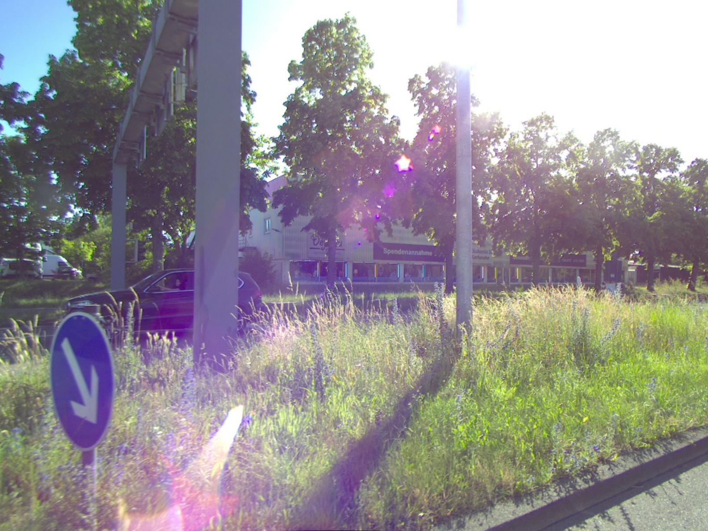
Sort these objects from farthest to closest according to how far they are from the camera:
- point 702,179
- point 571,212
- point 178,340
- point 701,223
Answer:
point 702,179
point 701,223
point 571,212
point 178,340

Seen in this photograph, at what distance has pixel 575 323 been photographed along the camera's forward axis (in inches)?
243

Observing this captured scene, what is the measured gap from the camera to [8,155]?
22.7 m

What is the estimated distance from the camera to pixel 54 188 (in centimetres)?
2005

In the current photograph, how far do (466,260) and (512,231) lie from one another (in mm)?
33066

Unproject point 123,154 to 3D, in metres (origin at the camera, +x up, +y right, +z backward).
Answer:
(3.87, -8.38, -15.56)

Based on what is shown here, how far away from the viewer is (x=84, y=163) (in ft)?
61.4

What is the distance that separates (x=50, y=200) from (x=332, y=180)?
13.6 meters

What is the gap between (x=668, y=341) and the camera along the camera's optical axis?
698 centimetres

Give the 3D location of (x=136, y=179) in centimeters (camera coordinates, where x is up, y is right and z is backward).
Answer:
(383, -1009, -1984)

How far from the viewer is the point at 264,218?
37.5m

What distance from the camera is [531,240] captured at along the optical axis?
36758 millimetres

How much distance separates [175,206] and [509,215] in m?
26.3

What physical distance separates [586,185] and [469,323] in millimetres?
37195

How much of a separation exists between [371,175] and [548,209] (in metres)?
17.7

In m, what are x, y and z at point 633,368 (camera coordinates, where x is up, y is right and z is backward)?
(-1.17, 3.30, -5.28)

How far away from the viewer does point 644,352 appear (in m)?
6.15

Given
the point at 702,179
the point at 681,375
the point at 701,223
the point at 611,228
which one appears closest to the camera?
the point at 681,375

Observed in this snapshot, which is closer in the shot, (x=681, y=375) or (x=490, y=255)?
(x=681, y=375)

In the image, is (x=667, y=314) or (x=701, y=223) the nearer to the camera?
(x=667, y=314)

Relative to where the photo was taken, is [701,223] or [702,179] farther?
[702,179]

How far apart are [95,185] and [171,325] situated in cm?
1503

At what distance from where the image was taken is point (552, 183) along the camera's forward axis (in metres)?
37.0
